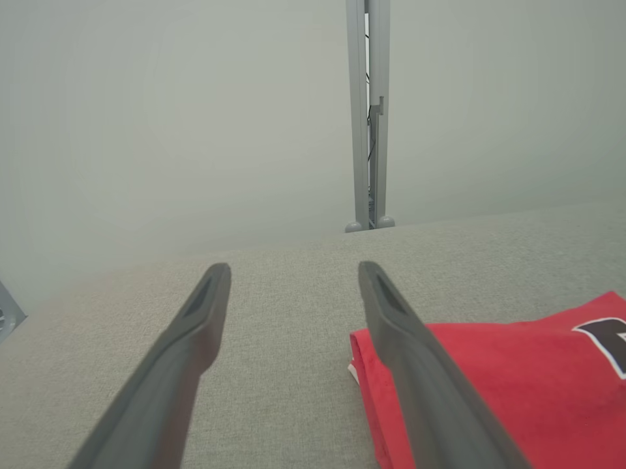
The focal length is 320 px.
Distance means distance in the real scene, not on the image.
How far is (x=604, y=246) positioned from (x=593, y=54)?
19.79 inches

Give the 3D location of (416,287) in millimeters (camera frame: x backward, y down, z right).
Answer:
(-322, 54, 104)

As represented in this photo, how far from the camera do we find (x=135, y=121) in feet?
2.069

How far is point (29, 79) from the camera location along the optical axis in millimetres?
582

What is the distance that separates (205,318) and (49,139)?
801 mm

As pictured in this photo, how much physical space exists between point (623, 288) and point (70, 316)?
589 mm

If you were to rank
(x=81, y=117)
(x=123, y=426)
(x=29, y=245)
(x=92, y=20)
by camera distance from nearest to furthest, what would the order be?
1. (x=123, y=426)
2. (x=92, y=20)
3. (x=81, y=117)
4. (x=29, y=245)

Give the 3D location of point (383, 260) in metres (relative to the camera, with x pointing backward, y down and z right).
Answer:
(-0.380, 0.031, 0.083)

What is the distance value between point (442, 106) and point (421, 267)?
1.476 feet

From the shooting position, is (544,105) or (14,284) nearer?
(544,105)

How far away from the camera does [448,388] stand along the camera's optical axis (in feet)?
0.209

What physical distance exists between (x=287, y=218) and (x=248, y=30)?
37.7 centimetres

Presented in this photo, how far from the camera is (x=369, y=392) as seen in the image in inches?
8.12

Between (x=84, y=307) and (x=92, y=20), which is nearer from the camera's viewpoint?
(x=84, y=307)

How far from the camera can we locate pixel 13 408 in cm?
24.9

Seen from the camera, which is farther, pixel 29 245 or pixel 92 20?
pixel 29 245

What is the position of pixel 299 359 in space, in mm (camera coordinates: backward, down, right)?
(-259, 105, -11)

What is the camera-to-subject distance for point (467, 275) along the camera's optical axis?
33.2cm

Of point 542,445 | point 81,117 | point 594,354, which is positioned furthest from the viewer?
point 81,117

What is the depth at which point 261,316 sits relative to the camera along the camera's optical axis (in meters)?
0.310

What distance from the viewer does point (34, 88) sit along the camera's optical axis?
1.934 feet

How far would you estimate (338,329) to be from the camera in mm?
282

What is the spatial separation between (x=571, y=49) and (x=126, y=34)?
0.840 meters
